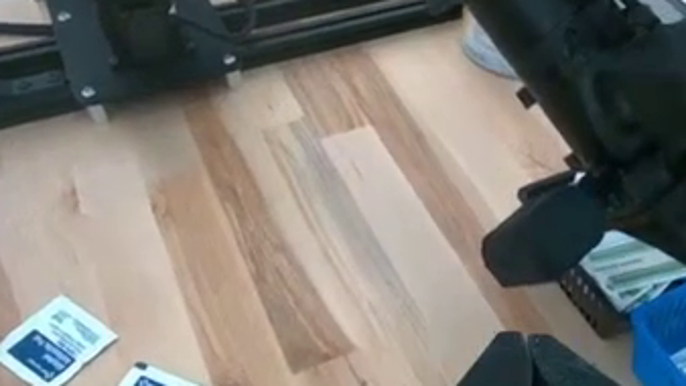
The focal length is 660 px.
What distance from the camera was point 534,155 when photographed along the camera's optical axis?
51.5cm

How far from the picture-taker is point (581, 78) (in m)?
0.28

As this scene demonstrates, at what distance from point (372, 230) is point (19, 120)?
0.935 ft

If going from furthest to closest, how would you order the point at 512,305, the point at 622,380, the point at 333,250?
the point at 333,250 → the point at 512,305 → the point at 622,380

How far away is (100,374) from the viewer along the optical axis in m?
0.40

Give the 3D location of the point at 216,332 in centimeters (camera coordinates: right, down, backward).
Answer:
(-7.5, 8.6, -41.8)

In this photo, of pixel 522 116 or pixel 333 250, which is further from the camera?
pixel 522 116

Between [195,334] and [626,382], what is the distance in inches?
10.41

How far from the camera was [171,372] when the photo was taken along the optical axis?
399mm

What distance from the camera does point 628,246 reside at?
0.39 metres

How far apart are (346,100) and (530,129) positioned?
0.511ft

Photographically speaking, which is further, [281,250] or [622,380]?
[281,250]

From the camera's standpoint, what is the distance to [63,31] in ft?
1.81

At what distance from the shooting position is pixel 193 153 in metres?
0.53

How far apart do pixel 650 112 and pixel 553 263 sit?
0.249ft

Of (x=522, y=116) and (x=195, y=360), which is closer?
(x=195, y=360)

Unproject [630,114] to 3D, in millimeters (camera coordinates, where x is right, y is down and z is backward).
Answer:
(124, -35, -274)

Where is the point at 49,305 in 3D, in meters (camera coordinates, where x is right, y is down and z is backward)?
(-0.176, 0.070, -0.436)

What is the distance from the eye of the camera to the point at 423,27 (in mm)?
640

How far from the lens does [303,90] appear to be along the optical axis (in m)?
0.58

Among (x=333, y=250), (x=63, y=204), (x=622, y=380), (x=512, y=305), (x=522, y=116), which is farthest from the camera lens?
(x=522, y=116)

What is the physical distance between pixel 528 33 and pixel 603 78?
40 mm

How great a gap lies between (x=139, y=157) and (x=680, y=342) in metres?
0.40
